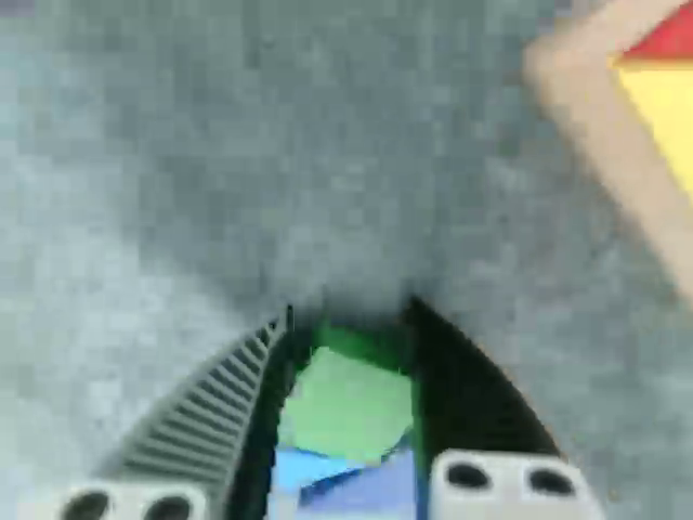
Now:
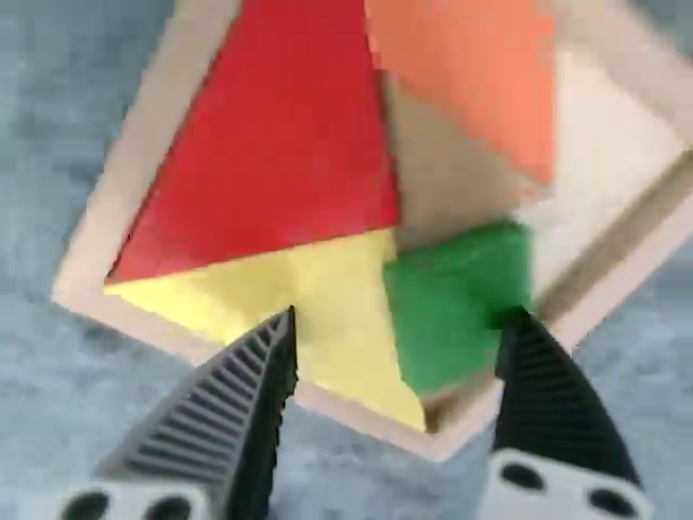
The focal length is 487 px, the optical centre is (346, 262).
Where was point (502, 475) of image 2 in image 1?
on the gripper
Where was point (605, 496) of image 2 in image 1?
on the gripper
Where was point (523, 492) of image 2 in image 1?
on the gripper
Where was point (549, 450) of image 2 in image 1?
on the gripper
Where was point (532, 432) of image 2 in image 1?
on the gripper
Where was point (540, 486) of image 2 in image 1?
on the gripper
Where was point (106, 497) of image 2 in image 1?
on the gripper
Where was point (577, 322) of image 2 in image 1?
out of view
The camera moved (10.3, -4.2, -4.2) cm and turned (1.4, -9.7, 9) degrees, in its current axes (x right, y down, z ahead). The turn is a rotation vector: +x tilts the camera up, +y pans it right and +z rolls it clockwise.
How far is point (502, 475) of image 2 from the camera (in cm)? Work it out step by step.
In image 1: it moves with the camera, so can't triangulate
Estimated depth ≈ 7.6 cm
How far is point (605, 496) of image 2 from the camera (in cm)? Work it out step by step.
In image 1: it moves with the camera, so can't triangulate
Estimated depth ≈ 7.3 cm
